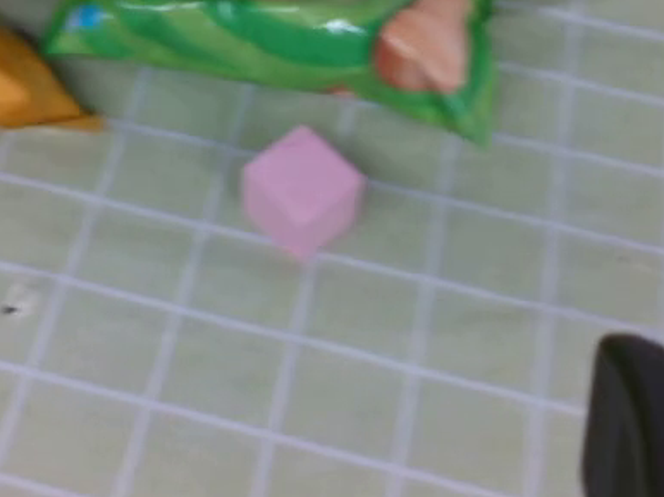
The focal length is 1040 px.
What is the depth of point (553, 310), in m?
0.421
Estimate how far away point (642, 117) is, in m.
0.478
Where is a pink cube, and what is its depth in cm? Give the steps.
Pixel: (300, 190)
Edges: (264, 231), (339, 155)
Size in pixels = sqrt((339 - 264)**2 + (231 - 155)**2) = 107 px
True size ~ 4.5 cm
Depth = focal length * true size / size in pixels = 1040 * 4.5 / 107 = 43.7 cm
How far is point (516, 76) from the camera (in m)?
0.489
